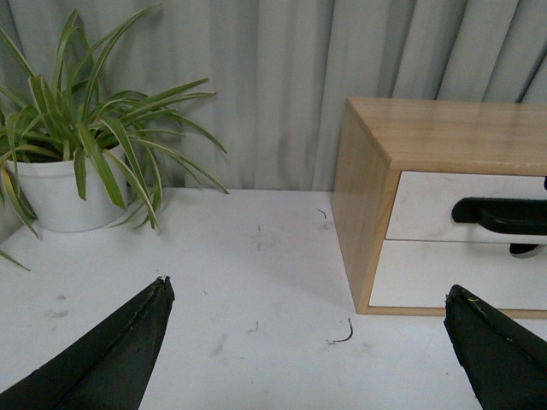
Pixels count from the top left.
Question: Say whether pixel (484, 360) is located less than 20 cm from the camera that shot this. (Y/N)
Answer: Y

